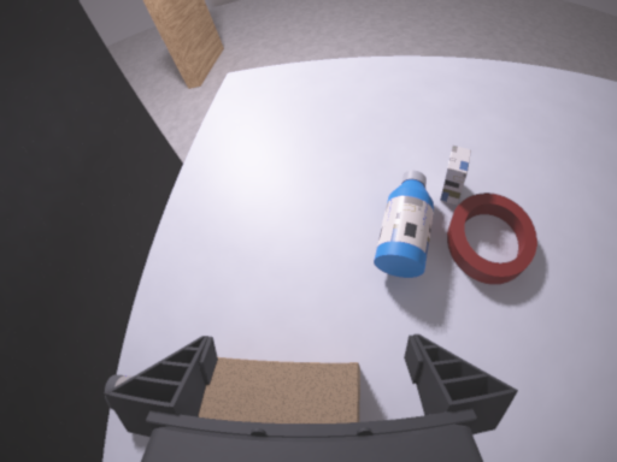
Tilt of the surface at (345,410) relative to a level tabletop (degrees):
0
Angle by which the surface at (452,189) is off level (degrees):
90
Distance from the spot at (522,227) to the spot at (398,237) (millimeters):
159
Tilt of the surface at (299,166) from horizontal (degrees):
0
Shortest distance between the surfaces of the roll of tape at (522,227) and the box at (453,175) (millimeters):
8
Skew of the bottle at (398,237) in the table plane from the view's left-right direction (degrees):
72
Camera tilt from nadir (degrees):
32
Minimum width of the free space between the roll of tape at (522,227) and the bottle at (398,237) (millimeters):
22
